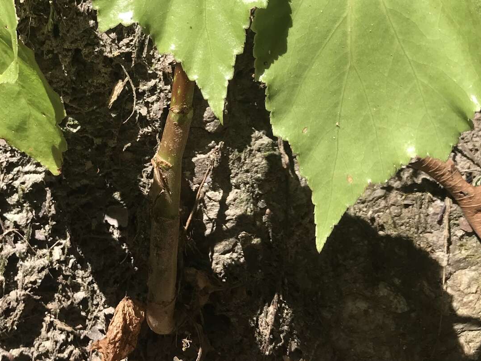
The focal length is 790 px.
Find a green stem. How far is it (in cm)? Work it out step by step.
Location: (168, 206)
Endpoints: (157, 331), (179, 65)
Size in pixels = √((179 - 157)² + (331 - 65)²) = 267 px
Real size ≈ 8.8 cm
Depth = focal length × real size / size in pixels = 790 × 8.8 / 267 = 26.0 cm
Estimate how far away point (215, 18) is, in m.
0.209
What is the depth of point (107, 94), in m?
0.292
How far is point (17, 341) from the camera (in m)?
0.298
